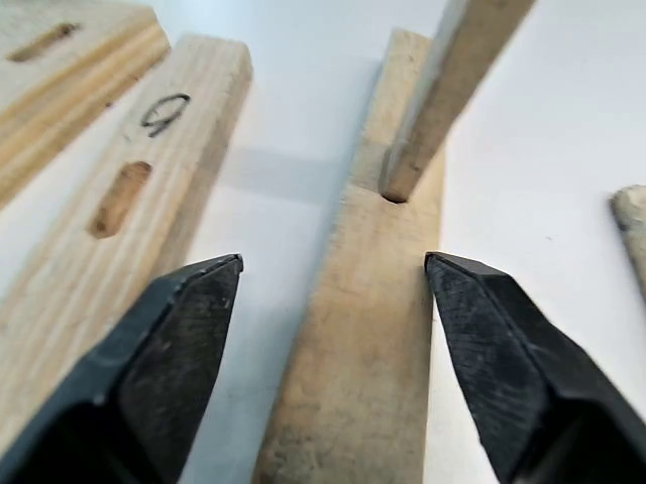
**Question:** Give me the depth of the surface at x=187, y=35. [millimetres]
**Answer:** Roughly 160 millimetres

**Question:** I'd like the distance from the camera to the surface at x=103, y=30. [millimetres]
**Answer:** Roughly 153 millimetres

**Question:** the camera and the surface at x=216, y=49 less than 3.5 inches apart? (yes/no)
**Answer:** No

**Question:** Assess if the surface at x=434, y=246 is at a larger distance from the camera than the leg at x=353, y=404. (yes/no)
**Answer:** Yes

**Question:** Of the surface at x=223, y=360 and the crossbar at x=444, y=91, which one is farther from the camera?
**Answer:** The surface at x=223, y=360

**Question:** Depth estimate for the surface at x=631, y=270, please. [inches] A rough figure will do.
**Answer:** Roughly 5 inches

